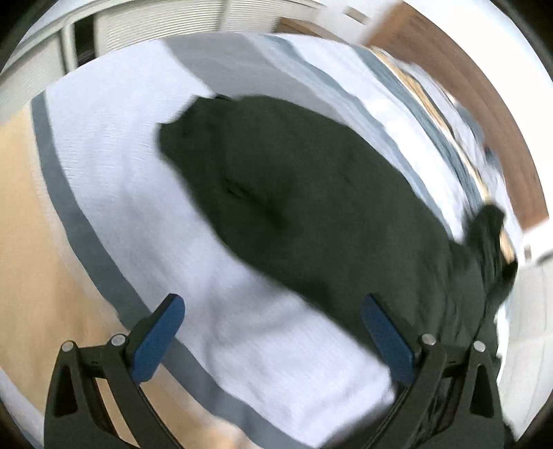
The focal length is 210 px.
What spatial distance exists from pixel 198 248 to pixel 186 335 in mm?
60

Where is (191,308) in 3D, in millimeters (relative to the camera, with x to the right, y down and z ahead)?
(-54, 50, 126)

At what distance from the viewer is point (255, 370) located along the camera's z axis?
126mm

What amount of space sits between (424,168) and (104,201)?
50.7 cm

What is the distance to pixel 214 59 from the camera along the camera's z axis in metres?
0.210

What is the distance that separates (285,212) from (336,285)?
0.202 feet

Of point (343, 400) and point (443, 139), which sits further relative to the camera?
point (443, 139)

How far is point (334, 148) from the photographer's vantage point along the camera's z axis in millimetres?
164

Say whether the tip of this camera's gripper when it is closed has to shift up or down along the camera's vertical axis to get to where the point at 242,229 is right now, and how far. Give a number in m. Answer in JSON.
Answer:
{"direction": "up", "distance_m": 0.037}

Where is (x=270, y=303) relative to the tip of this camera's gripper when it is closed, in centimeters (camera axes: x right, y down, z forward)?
(-0.2, 1.5, 1.6)

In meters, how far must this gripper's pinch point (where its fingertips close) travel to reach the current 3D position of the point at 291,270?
0.018

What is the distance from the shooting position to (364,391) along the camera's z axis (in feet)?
0.479

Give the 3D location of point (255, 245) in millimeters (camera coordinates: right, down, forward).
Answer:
(-12, 8, 139)

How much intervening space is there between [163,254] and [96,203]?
70mm

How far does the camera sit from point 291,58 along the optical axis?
0.940 feet

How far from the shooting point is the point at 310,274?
14.0 cm

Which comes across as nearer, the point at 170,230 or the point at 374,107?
the point at 170,230

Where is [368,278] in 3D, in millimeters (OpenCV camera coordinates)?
(72, 35, 148)

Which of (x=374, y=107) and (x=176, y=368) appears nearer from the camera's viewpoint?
(x=176, y=368)

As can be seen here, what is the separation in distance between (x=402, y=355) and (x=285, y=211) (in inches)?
4.16

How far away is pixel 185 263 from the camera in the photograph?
0.134m

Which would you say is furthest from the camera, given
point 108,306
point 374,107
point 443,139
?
point 443,139

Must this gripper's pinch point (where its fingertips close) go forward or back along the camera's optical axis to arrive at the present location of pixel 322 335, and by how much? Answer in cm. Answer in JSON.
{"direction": "forward", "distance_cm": 2.1}

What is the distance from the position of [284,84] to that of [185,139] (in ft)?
0.605

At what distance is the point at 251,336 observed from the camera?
0.134 m

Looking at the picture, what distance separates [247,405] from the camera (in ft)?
0.372

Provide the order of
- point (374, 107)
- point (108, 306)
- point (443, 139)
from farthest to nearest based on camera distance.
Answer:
point (443, 139) > point (374, 107) > point (108, 306)
